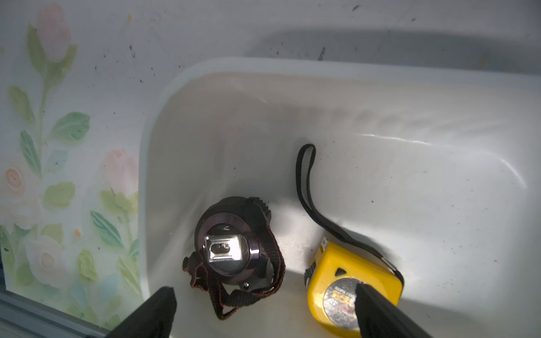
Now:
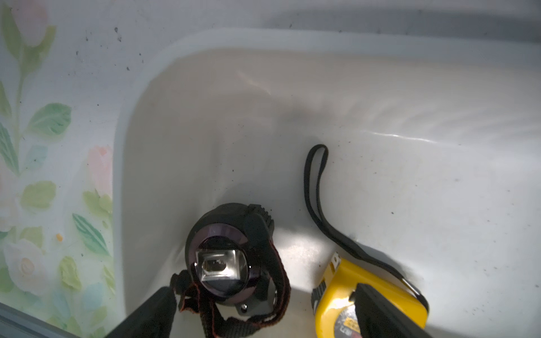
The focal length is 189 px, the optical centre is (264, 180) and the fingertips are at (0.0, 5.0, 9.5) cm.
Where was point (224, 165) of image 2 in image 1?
[227, 164]
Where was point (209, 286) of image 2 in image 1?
[215, 267]
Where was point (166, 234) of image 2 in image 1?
[179, 223]
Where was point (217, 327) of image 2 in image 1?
[223, 299]
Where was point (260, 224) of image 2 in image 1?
[259, 213]
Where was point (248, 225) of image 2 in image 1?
[249, 214]
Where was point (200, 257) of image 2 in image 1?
[208, 242]
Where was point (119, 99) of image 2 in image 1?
[133, 107]
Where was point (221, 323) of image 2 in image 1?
[226, 296]
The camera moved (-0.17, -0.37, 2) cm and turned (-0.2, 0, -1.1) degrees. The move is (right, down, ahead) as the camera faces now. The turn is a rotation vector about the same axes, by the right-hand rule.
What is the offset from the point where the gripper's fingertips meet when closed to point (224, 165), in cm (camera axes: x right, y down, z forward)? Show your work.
Match in image 1: (227, 164)
Lens distortion: small
Without the rotation = (227, 164) rotated by (0.2, 0, 1.1) degrees = (227, 163)
Disparity in x = 227 - 224 = 3 px, too small to triangulate
Estimated depth ≈ 13.6 cm
Right of the camera = (x - centre x) · depth / focal length = (224 - 264) · 13.6 / 189 = -2.9 cm
Down from the camera = (y - centre y) · depth / focal length = (165 - 180) · 13.6 / 189 = -1.1 cm
From the fingertips = (right, down, depth) - fingertips = (-2.9, -1.1, 13.6) - (0.0, 5.0, 9.5) = (-2.9, -6.1, 4.1) cm
Would the fingertips close on that exact spot? no
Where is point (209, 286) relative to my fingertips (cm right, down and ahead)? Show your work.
Match in image 1: (215, 267)
Lens distortion: small
Without the rotation = (215, 267) rotated by (0.2, 0, 1.1) degrees = (213, 265)
Disparity in y = 265 - 286 = -21 px
Pixels from centre = 265 - 180 = 85 px
Depth = (focal length · move down - pixels from centre · move ahead) / disparity = (189 · (-0.37) - 85 · 2) / (-21) = (-69.93 - 170) / (-21) = -239.93 / (-21) = 11.4 cm
Right of the camera ≈ -3.3 cm
Down from the camera ≈ 5.9 cm
From the fingertips = (right, down, depth) - fingertips = (-3.3, 5.9, 11.4) - (0.0, 5.0, 9.5) = (-3.3, 0.9, 1.9) cm
Would the fingertips close on that exact spot? maybe
